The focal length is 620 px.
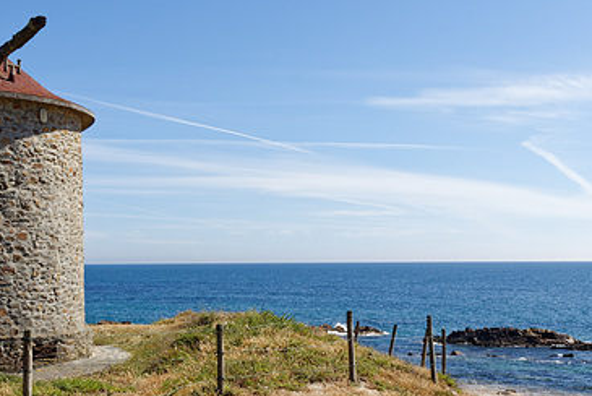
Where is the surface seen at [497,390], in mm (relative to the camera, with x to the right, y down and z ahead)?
(10425, 10109, 33103)

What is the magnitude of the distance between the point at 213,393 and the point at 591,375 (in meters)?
34.4

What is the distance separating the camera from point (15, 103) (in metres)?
14.0

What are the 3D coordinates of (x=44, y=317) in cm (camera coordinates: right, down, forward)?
(-612, 290, 1432)

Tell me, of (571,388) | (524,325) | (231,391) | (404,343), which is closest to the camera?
(231,391)

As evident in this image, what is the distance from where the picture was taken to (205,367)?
1245 centimetres

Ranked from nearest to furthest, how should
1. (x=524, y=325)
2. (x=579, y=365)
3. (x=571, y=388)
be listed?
(x=571, y=388), (x=579, y=365), (x=524, y=325)

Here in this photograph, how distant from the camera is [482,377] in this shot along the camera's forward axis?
3716 cm

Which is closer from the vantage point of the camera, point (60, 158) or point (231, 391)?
point (231, 391)

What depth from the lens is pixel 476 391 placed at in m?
31.8

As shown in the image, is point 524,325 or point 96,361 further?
point 524,325

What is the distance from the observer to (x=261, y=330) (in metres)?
16.0

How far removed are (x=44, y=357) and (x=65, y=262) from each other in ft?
7.93

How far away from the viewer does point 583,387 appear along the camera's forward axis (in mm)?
35162

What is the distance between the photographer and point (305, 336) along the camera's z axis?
53.5ft

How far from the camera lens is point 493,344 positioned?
166ft

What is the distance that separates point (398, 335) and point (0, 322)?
45525mm

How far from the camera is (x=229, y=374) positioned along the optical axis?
39.8ft

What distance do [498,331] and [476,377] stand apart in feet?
59.1

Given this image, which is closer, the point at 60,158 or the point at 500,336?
the point at 60,158

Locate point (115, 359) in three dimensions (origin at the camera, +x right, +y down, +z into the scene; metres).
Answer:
(-4.64, 4.17, 15.30)

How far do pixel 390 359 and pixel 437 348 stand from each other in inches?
1204

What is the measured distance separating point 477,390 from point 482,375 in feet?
18.0
